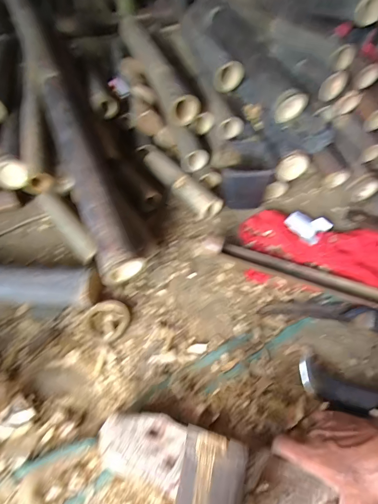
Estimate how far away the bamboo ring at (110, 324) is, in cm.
59.7
